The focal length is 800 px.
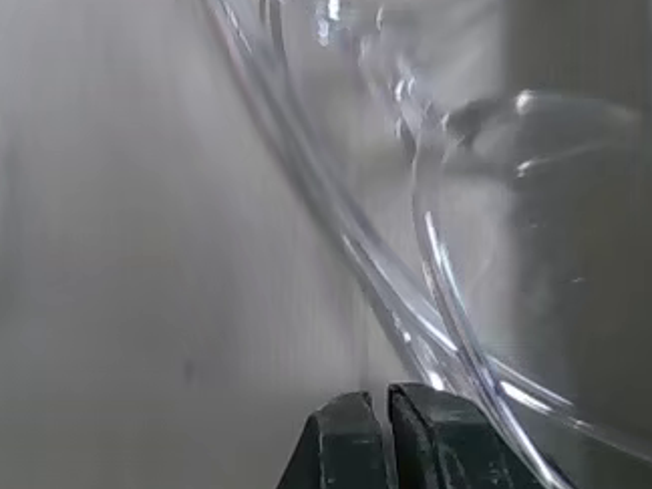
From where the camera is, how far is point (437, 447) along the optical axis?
7.5cm

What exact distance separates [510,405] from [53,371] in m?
0.064

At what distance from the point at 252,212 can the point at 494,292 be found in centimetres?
3.6

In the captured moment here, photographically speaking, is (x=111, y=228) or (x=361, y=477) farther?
(x=111, y=228)

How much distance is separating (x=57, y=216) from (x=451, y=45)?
0.063 meters

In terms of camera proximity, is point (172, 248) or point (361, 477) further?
point (172, 248)

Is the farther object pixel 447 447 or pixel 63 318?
pixel 63 318

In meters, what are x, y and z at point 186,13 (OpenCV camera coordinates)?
(-0.021, -0.035, 0.124)

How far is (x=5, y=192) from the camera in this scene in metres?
0.118

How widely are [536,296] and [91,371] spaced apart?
2.47 inches

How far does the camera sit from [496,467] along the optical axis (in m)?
0.072

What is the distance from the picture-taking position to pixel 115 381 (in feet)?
0.363

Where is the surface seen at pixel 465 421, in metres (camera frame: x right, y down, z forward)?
(0.015, 0.018, 0.082)

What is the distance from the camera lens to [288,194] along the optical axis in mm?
117

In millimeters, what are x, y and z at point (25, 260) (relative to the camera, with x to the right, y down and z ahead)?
(-44, 2, 116)

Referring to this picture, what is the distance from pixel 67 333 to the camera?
11.3 centimetres

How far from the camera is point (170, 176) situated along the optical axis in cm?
11.9

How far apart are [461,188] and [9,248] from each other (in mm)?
66

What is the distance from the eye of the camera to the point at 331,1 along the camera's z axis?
0.123 meters

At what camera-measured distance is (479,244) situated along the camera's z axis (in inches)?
4.39

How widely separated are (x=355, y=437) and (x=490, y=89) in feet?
0.196
